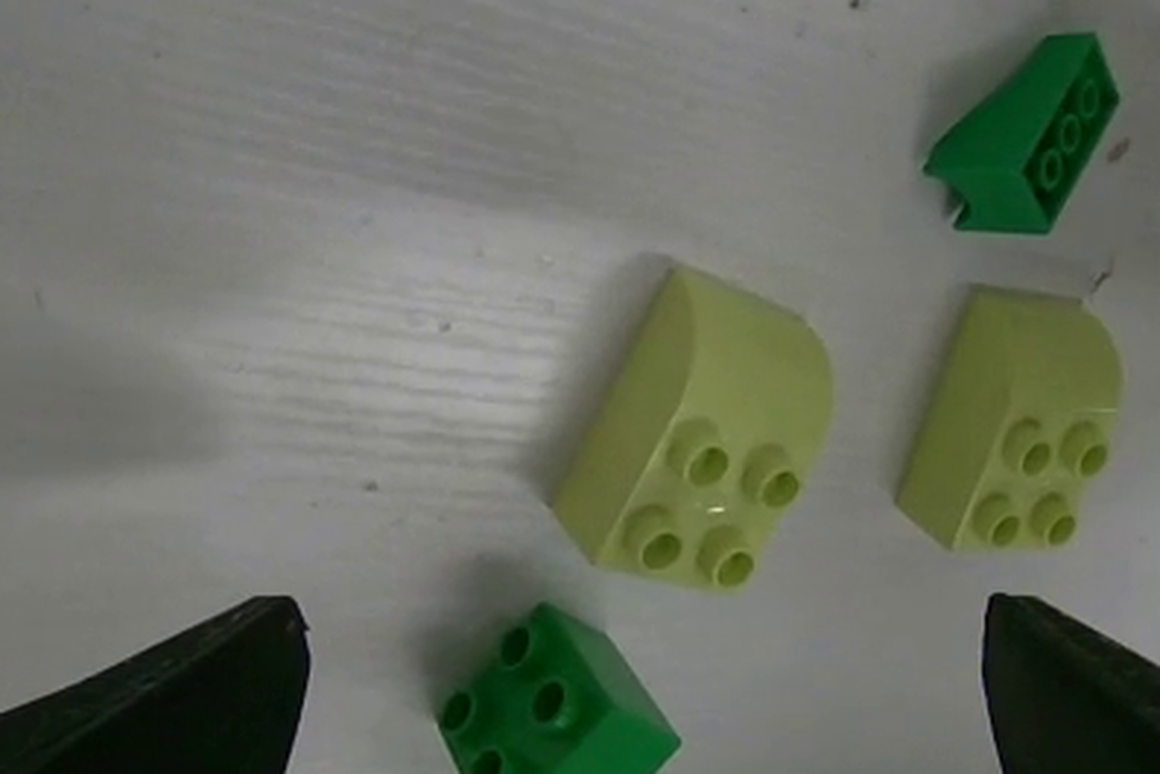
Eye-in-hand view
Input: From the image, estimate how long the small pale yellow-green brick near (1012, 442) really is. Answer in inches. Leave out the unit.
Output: 2.1
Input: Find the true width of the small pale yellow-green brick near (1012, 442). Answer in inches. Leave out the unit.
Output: 1.4
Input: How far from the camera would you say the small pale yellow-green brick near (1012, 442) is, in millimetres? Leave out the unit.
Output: 216
